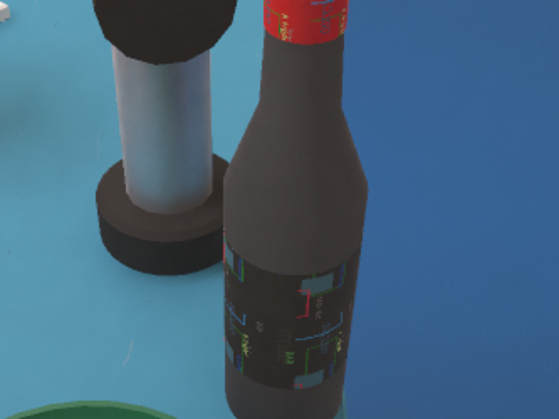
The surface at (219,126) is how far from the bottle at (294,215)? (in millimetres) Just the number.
295
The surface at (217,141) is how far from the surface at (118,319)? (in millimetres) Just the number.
170
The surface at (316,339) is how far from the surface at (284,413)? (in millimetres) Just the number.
53
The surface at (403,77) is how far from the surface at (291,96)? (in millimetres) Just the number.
2049
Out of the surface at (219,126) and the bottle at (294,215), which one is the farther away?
surface at (219,126)
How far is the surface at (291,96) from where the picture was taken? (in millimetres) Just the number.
324
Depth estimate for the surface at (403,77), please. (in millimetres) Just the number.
2326
